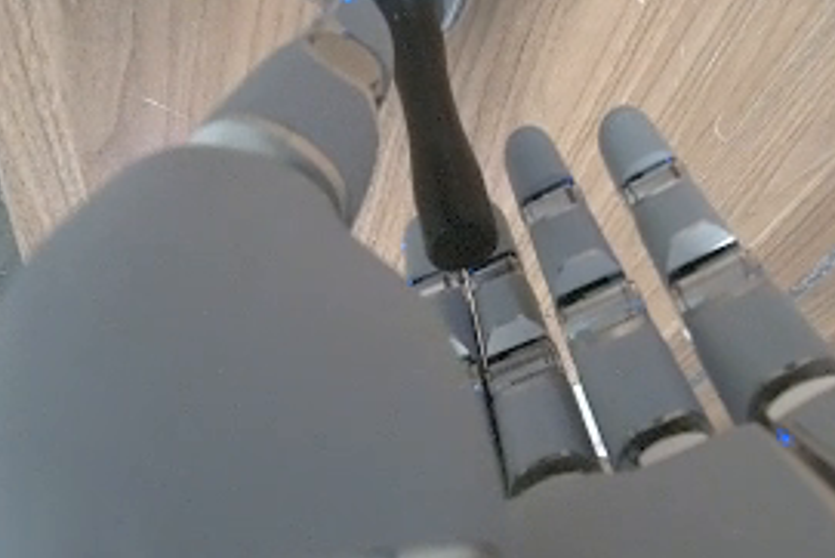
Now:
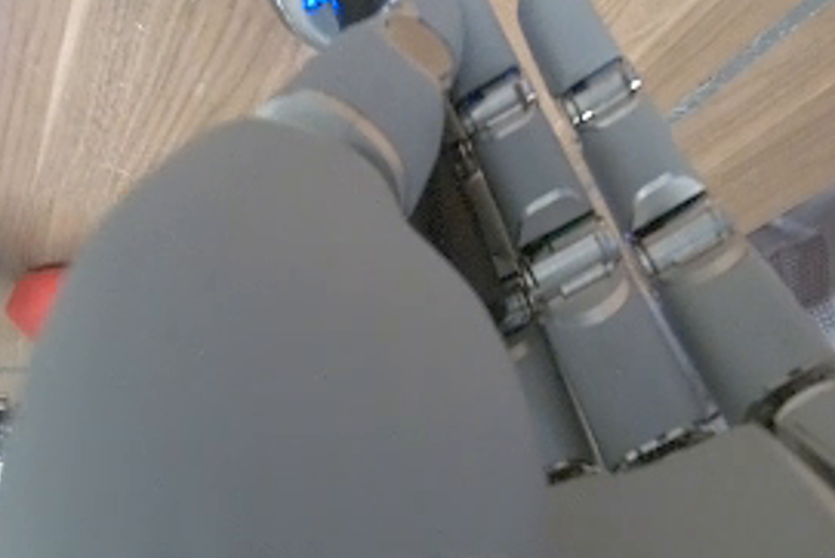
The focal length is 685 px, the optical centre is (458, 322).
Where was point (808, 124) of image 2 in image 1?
out of view
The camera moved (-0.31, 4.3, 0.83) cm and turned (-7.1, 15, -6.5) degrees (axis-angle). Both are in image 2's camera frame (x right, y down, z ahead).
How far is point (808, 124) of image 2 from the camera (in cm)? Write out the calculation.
Match in image 1: out of view, so can't triangulate
Estimated depth ~ 52.5 cm
